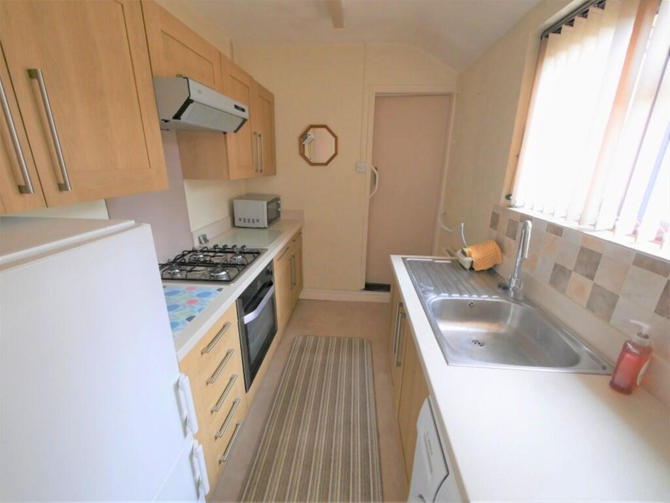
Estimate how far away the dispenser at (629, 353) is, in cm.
70.7
